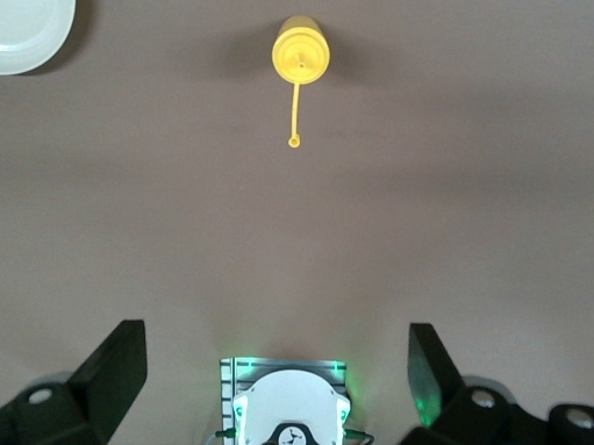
Input: how far is the yellow bottle off the gripper centerline, left or right? Report lengths in cm.
Output: right by 0.5 cm
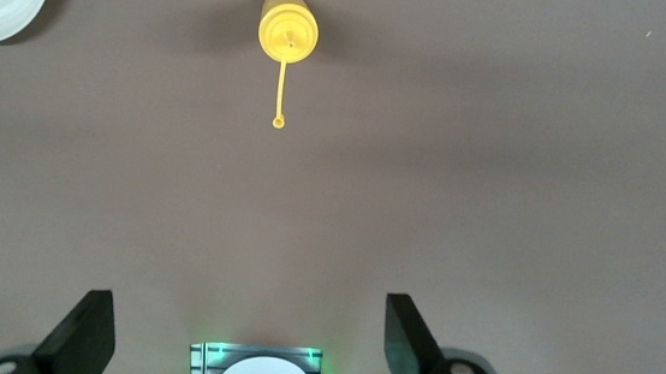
Input: how far is the yellow bottle off the gripper centerline, left or right? Report lengths in cm.
Output: right by 1.5 cm
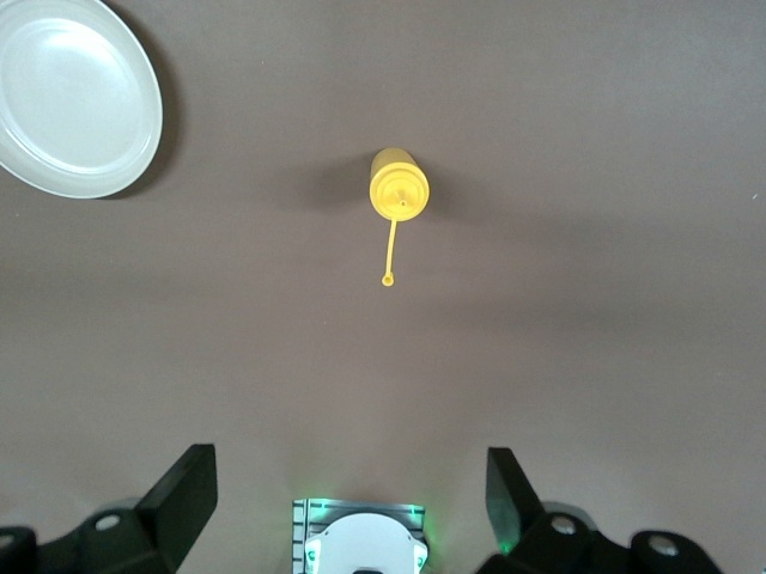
Input: how far is the yellow bottle off the gripper centerline, left or right? Report lengths in cm.
Output: right by 2.4 cm
